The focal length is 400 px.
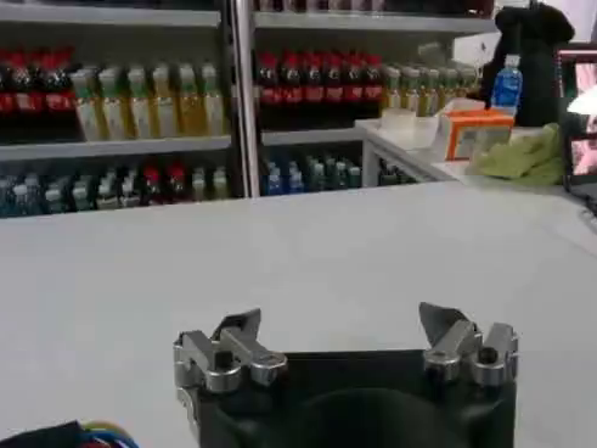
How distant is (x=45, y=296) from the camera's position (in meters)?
0.413

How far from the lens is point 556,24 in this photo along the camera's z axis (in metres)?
1.223

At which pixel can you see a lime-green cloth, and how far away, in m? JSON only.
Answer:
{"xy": [525, 154], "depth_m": 0.703}

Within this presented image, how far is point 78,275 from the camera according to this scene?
1.468 feet

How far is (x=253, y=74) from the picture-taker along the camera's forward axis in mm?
1168

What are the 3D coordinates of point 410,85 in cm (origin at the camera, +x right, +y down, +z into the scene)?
(40.0, -49.2, 141.2)

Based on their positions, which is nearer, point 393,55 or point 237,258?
point 237,258

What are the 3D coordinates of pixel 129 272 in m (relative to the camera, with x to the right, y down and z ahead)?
(-0.183, 0.052, 0.453)

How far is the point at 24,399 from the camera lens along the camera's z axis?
0.978ft

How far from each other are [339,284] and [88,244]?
1.035 feet

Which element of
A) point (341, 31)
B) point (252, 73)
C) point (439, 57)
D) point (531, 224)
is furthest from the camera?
point (439, 57)

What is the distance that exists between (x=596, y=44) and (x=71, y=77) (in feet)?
4.264

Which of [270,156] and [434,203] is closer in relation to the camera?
[434,203]

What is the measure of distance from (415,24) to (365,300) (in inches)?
48.20

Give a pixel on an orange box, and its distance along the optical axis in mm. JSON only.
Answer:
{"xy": [480, 130], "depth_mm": 821}

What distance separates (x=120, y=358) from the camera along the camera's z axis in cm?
33.1

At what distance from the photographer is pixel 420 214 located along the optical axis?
1.904ft

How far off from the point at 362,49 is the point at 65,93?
3.488ft

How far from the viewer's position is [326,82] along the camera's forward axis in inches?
53.34
